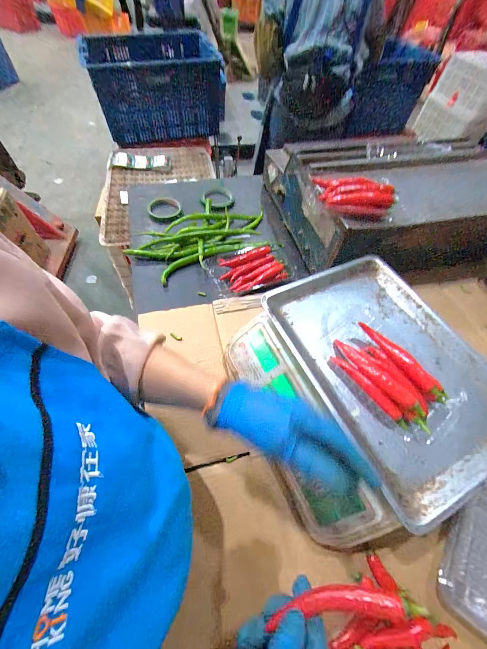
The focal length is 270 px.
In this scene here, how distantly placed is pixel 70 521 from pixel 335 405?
301 millimetres

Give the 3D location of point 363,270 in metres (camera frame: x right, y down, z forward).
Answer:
(0.212, -0.095, 0.472)

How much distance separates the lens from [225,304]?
0.552 metres

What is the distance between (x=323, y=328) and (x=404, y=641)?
1.207ft

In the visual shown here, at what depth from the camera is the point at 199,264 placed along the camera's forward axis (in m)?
0.600

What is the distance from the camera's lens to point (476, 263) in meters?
0.647

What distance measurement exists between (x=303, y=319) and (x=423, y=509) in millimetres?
268

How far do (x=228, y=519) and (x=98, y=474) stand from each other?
0.846 feet

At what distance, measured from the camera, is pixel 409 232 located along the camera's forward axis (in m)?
0.503

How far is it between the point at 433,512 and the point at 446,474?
0.050 meters

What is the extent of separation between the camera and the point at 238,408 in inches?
16.95

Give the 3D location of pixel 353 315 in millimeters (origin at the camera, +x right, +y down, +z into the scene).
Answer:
(176, -14, 426)

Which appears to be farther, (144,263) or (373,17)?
(373,17)

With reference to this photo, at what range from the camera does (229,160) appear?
1.822 metres

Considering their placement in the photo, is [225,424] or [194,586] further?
[225,424]

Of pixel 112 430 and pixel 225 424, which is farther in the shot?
pixel 225 424

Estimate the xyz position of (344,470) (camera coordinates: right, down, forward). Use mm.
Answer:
(129, 187, 340)

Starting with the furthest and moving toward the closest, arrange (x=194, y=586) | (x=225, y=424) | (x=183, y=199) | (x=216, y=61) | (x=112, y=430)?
(x=216, y=61) → (x=183, y=199) → (x=225, y=424) → (x=194, y=586) → (x=112, y=430)

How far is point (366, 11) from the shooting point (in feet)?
3.556

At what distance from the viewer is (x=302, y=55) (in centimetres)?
102.0

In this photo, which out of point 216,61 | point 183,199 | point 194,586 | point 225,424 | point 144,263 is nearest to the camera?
point 194,586

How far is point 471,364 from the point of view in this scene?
385 millimetres

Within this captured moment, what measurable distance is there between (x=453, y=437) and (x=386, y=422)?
0.272 feet
